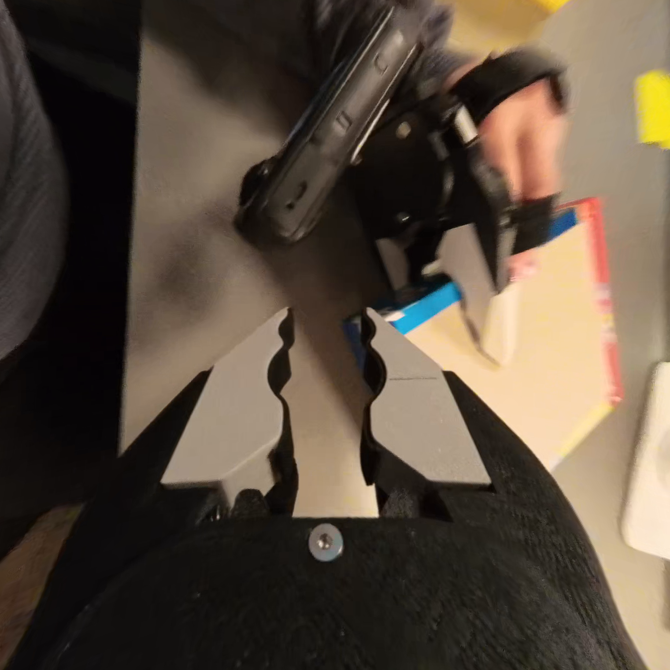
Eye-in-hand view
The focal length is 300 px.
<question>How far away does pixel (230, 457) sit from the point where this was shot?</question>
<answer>6.8 cm.</answer>
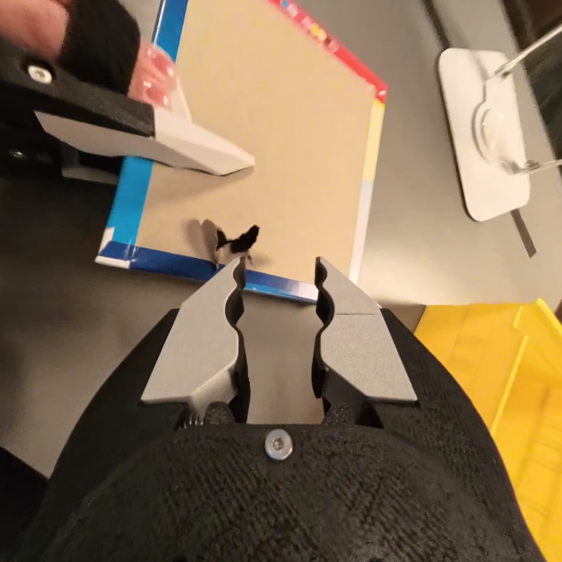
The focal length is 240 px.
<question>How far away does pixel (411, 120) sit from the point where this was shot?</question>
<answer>28.4 cm.</answer>
